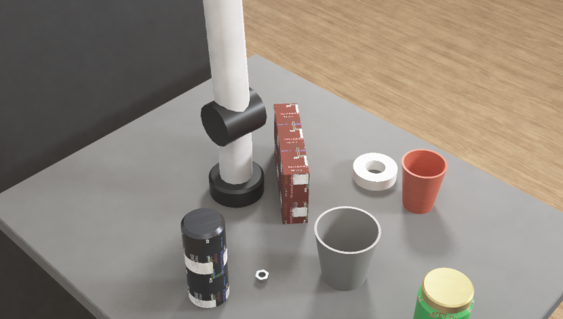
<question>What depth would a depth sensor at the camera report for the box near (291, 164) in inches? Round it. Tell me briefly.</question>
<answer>Somewhere near 40in.</answer>
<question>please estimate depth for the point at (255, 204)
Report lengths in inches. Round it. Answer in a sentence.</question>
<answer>The camera is 43in from the point at (255, 204).</answer>
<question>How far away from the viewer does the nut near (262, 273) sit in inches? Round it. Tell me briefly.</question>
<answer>Depth: 39in.</answer>
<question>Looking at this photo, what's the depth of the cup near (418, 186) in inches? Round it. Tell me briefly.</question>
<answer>Approximately 41in.</answer>
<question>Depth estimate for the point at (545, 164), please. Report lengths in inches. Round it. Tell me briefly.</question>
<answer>87in, roughly.</answer>
